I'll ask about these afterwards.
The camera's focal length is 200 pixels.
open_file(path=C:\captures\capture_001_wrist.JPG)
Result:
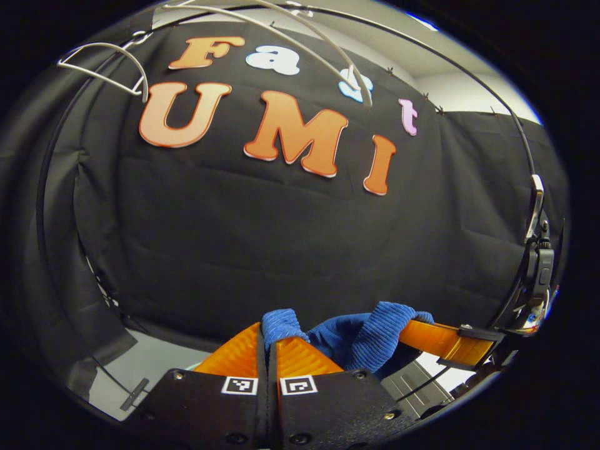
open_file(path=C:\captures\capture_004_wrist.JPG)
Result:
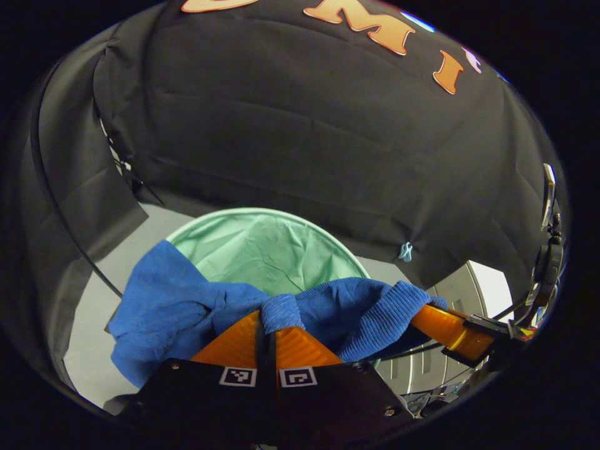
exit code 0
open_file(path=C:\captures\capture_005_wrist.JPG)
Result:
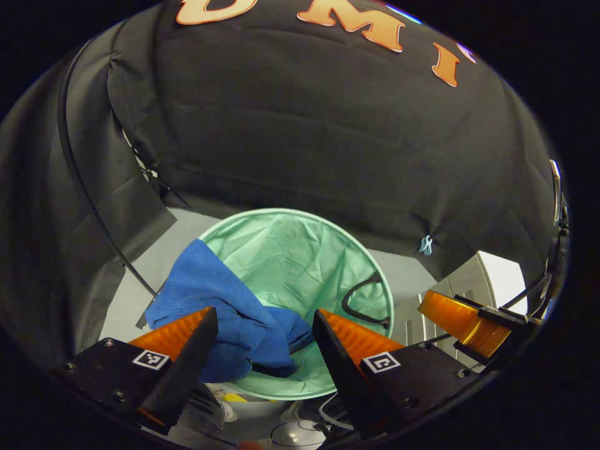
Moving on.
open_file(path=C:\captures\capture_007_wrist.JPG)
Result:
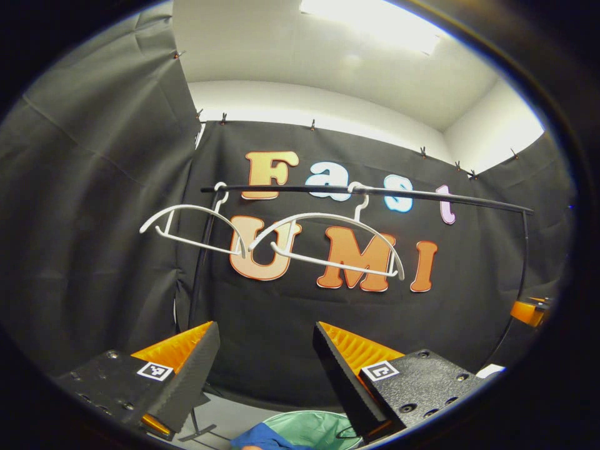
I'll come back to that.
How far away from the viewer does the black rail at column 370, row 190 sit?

385 mm

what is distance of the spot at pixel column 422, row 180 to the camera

1018 mm

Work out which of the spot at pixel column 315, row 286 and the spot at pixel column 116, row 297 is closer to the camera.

The spot at pixel column 116, row 297

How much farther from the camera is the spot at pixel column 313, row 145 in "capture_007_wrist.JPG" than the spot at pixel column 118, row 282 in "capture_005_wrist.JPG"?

503 mm

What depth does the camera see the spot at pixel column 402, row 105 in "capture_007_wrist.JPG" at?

1832 mm

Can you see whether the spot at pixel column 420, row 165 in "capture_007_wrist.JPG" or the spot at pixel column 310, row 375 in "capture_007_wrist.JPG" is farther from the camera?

The spot at pixel column 420, row 165 in "capture_007_wrist.JPG"

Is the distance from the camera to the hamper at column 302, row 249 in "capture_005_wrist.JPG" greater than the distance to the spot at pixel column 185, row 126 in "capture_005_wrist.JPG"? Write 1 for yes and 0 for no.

0

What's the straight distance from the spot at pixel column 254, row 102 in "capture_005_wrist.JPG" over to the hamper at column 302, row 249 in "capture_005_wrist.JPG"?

560 mm

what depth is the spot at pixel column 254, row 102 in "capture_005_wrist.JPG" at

544 mm

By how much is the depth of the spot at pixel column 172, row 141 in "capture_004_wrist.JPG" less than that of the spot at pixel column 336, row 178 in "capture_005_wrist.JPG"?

210 mm

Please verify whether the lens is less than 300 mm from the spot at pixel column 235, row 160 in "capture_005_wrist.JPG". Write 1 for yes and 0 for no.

0

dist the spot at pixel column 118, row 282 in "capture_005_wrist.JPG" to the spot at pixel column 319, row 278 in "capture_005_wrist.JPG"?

790 mm

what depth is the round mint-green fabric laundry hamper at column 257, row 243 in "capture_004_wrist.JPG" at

395 mm

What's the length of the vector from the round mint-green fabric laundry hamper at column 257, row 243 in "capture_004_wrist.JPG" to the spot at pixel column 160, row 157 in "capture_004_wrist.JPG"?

609 mm

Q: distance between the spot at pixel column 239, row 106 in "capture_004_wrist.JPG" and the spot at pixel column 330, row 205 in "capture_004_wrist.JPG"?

558 mm

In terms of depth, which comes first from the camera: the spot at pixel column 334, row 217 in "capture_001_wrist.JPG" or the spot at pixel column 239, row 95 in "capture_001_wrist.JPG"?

The spot at pixel column 239, row 95 in "capture_001_wrist.JPG"

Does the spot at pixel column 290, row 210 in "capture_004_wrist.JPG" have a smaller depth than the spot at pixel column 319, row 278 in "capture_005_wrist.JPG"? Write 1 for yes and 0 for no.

0

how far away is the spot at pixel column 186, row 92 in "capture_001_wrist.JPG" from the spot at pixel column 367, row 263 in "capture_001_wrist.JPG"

1078 mm

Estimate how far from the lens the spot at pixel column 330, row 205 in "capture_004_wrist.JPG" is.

831 mm

